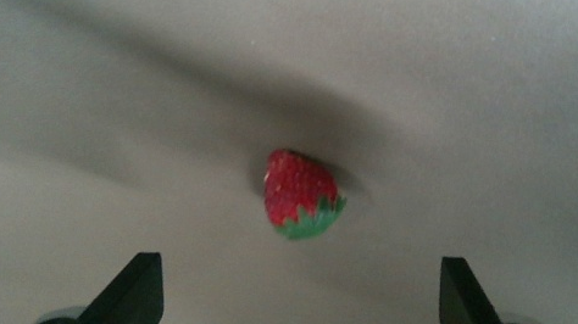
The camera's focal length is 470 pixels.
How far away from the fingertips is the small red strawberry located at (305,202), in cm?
3.1 centimeters

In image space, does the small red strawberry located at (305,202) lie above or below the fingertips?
above

